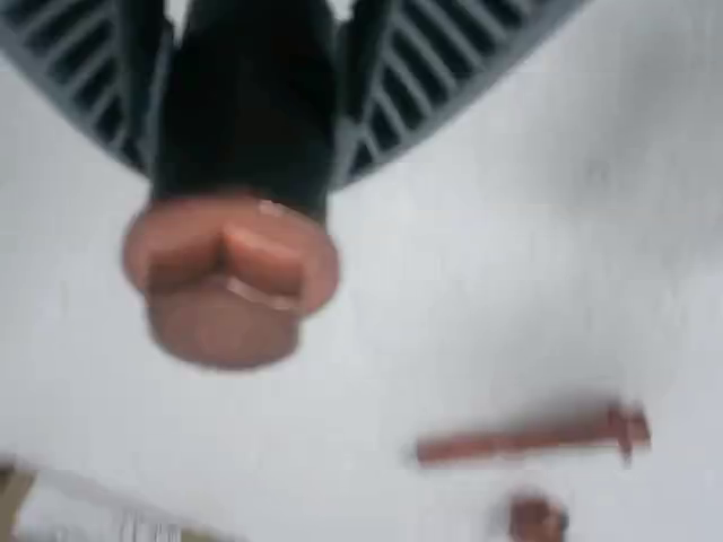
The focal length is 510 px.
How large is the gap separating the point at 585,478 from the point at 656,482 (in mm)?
32

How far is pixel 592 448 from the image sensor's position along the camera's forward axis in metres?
0.26

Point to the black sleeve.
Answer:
(244, 129)

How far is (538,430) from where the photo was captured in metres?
0.27

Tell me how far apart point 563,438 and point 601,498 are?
31 millimetres

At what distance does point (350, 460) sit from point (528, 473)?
0.09 meters

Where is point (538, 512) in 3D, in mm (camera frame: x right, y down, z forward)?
(89, 122, 251)

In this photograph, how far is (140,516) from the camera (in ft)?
0.95

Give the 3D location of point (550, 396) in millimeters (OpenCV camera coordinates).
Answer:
(104, 71, 274)

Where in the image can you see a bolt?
(228, 276)

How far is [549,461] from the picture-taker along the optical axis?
26.2 centimetres

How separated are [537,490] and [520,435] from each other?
2.7 cm

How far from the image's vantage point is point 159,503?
290 mm

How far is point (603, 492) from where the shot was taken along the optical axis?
25.1 centimetres

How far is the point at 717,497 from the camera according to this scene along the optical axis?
241 millimetres

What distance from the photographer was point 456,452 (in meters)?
0.27
